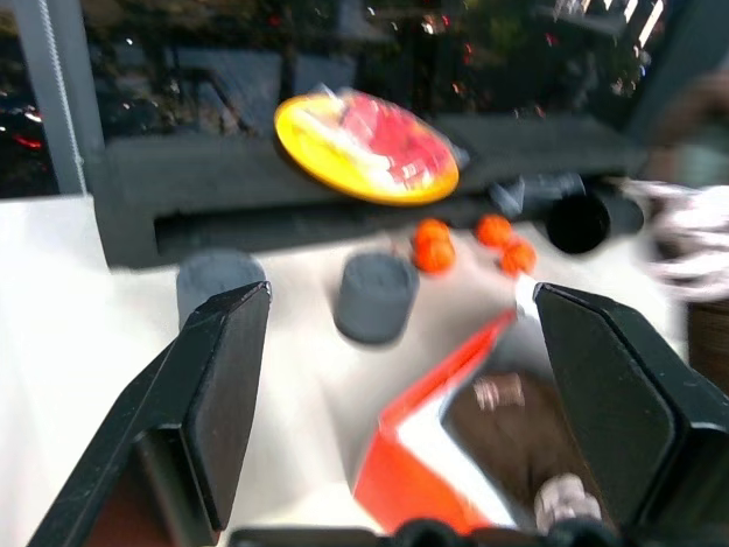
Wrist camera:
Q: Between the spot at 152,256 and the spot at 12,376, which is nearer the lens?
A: the spot at 12,376
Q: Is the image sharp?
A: No, it's rather blurry
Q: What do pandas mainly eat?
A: Bamboo
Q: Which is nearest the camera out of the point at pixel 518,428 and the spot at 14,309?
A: the point at pixel 518,428
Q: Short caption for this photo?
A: Gripper above a cluttered white table
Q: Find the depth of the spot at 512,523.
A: about 28.1 centimeters
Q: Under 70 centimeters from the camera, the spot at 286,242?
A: yes
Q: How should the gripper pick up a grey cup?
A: Grasp opposite sides gently from above
